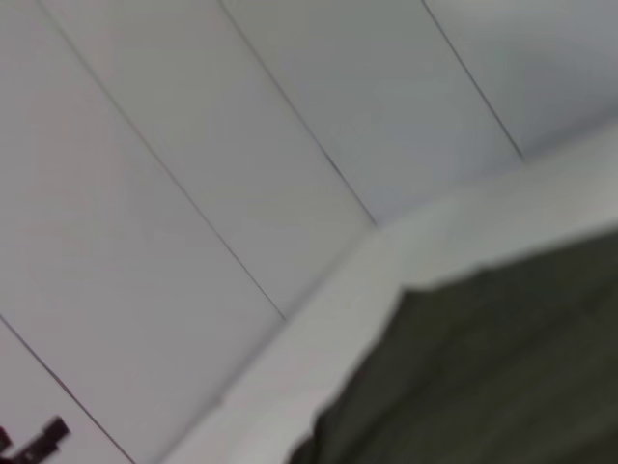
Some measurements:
point-to-point distance the white table near (319, 320)–the shirt near (483, 367) (m):
0.518
larger camera distance point (22, 231) or point (237, 287):
point (237, 287)
closer to viewer the shirt near (483, 367) vs the white table near (319, 320):
shirt
point (144, 86) distance from viewpoint (m):
1.136
point (217, 278) z-depth (m):
1.142
